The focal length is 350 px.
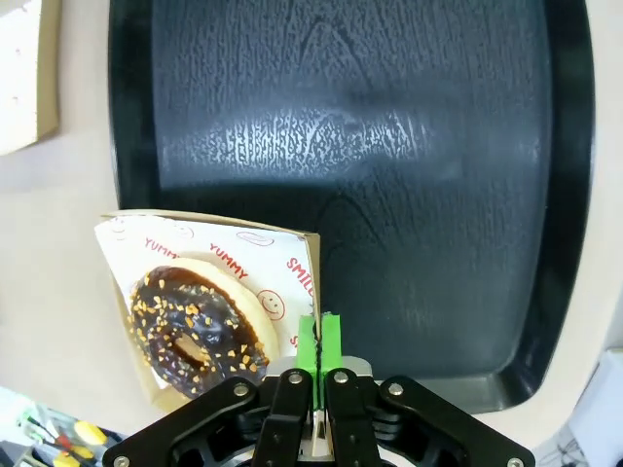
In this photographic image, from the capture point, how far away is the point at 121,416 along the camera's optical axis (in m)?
0.312

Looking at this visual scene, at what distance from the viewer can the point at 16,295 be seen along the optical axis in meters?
0.277

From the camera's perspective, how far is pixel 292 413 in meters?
0.090

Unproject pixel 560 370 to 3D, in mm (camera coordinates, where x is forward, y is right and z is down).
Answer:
(239, 215, 112)

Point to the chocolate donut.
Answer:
(190, 326)

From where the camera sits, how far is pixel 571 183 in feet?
0.569

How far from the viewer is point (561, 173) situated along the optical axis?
0.180 meters

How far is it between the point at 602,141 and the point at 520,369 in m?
0.179

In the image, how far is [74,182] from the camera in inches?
8.95

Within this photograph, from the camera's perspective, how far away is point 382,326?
0.760 ft

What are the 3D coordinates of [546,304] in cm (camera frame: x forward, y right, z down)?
(20.2, 16.0, 4.3)

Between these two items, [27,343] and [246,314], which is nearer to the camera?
[246,314]

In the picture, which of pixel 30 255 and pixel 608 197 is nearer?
pixel 608 197

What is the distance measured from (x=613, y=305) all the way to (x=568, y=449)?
2.007m

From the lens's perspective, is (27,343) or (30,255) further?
(27,343)

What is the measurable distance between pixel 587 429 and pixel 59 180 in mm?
2032

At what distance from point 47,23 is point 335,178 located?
25.6 centimetres

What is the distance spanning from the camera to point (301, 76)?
18.6cm

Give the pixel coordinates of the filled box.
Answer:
(314,256)
